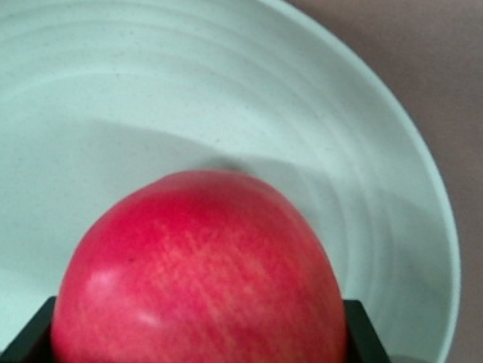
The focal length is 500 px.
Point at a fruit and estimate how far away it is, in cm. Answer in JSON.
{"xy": [200, 325], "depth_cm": 11.1}
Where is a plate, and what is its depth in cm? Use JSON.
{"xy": [17, 86], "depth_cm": 16.3}
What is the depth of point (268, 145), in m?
0.166
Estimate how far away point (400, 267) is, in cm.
16.9
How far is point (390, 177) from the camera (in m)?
0.157
